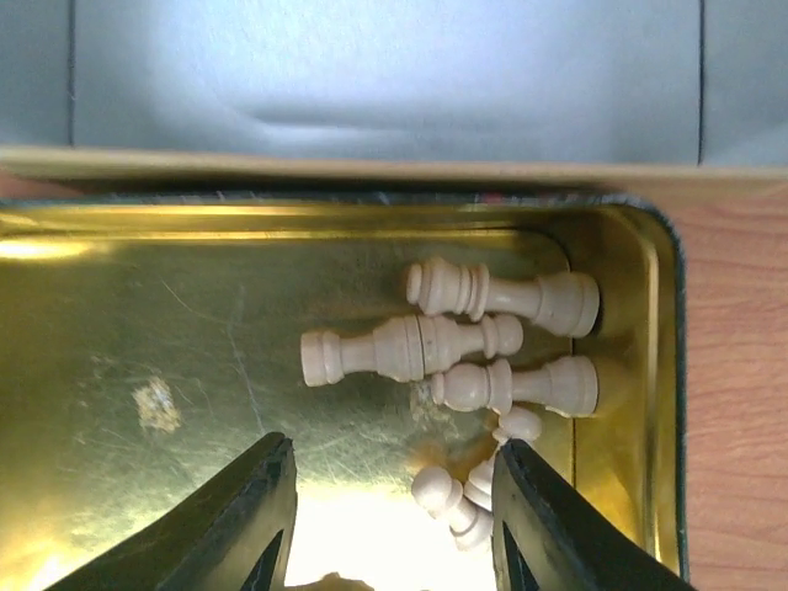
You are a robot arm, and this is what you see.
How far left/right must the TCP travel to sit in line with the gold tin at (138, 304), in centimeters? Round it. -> I'd say 7 centimeters to the left.
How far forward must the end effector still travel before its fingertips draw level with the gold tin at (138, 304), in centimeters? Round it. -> It's 5 centimeters.
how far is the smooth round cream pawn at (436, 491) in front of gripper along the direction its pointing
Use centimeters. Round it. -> 2 centimeters more.
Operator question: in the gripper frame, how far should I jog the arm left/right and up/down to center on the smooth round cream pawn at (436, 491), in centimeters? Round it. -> It's 1 centimeter to the right and 4 centimeters down in the gripper's frame.
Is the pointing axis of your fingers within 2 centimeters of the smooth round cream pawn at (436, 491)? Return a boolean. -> false
